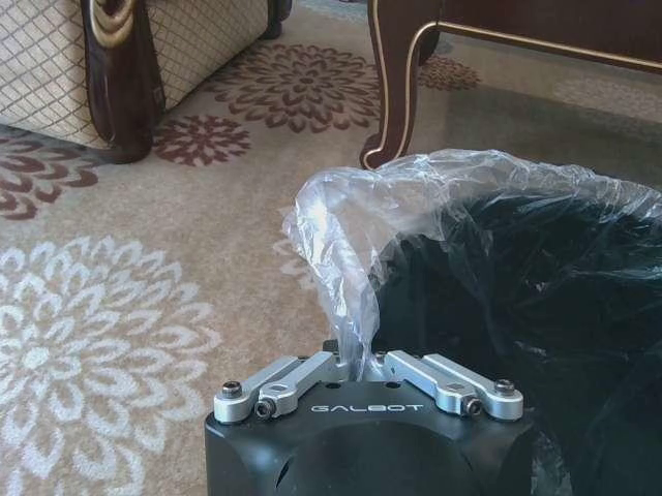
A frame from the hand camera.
Question: Is pixel (140, 369) nearer to the point the photo was taken from than the curved table leg at (393, 83)? Yes or no?
Answer: Yes

Question: Depth of pixel (185, 104) from the viewer in millimeters? Number only.
Answer: 1052

Question: Pixel (268, 51) is how far from the camera in millimeters? Number only.
Answer: 1361

Question: Pixel (231, 363) closer than pixel (633, 137)? Yes or no?
Answer: Yes

Question: Pixel (229, 89) — depth in millimeters? Number only.
Answer: 1141

